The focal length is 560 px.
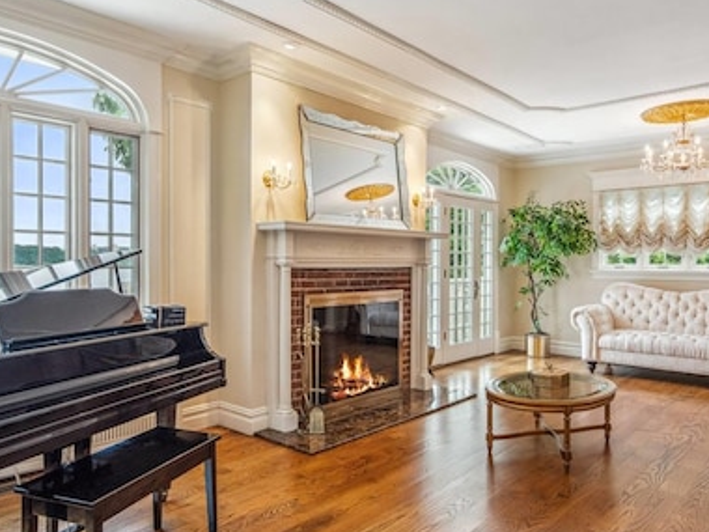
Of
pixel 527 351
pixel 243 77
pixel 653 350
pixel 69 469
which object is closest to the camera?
pixel 69 469

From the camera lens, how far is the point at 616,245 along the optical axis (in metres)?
7.42

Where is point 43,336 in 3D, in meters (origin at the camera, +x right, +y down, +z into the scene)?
(-1.27, 0.29, 2.24)

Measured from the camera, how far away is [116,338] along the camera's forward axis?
7.99ft

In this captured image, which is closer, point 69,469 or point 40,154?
point 69,469

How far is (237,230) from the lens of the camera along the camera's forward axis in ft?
13.9

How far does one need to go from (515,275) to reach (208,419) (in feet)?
17.4

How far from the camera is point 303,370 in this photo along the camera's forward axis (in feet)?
14.5

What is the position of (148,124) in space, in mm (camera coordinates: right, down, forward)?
(-1457, -998, 3897)

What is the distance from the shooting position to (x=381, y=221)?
16.9ft

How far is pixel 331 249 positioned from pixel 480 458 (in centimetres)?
194

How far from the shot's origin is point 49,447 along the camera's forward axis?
6.45ft

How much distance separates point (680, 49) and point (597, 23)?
89 cm

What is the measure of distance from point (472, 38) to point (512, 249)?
3.82 meters

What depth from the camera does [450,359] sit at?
7075 mm

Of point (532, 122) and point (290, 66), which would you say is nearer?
point (290, 66)

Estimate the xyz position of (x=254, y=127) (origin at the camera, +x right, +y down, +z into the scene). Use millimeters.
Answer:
(-750, -1028, 4150)

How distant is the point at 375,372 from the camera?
5.15m

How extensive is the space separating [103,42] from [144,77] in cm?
34

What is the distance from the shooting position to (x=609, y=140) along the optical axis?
7.12m

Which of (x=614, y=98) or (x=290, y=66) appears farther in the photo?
(x=614, y=98)

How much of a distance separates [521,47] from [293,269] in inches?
92.2

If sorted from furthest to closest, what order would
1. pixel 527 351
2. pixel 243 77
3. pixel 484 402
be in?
pixel 527 351 > pixel 484 402 > pixel 243 77
